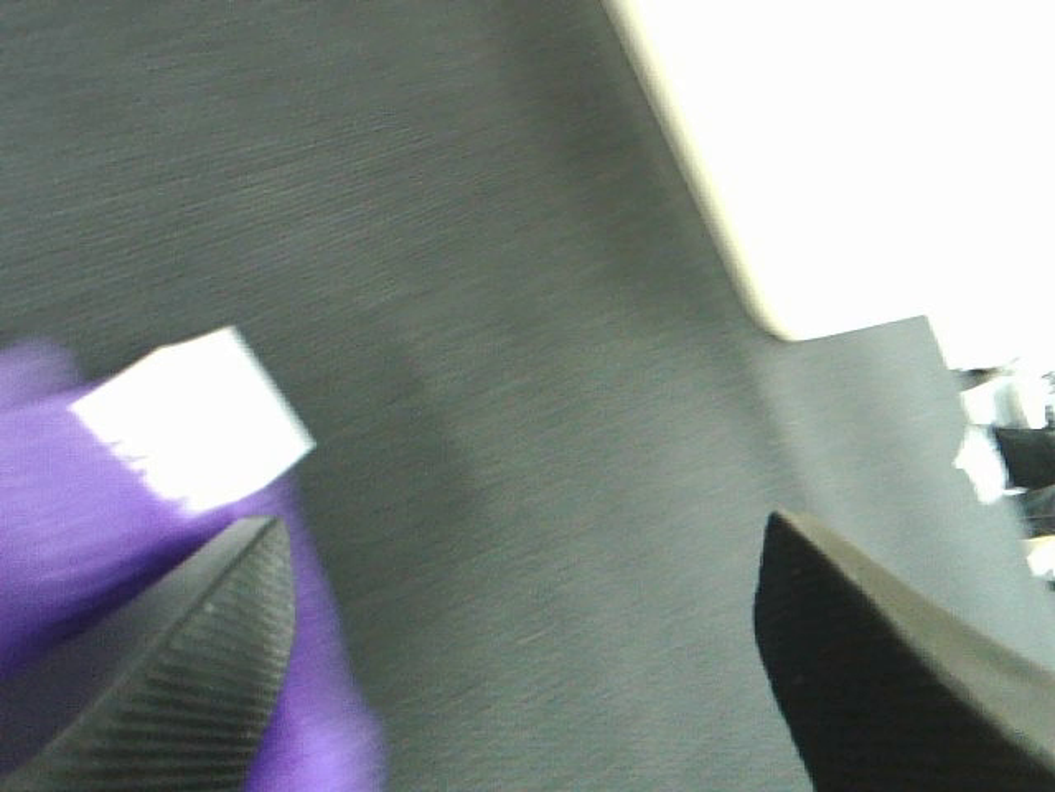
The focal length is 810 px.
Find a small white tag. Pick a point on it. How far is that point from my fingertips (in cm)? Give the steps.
Where the fingertips would meet: at (524, 574), depth ≈ 12.1 cm
Small white tag: at (190, 416), depth ≈ 13.9 cm
Ahead = object depth − fingertip depth = 13.9 − 12.1 = 1.8 cm
Right of the fingertips ≈ -5.6 cm
Down from the fingertips ≈ -2.2 cm
Total distance = √(ahead² + right² + down²) = √(1.8² + (-5.6)² + (-2.2)²) = 6.3 cm
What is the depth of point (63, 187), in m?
0.136
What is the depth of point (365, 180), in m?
0.184
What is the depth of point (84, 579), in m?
0.118
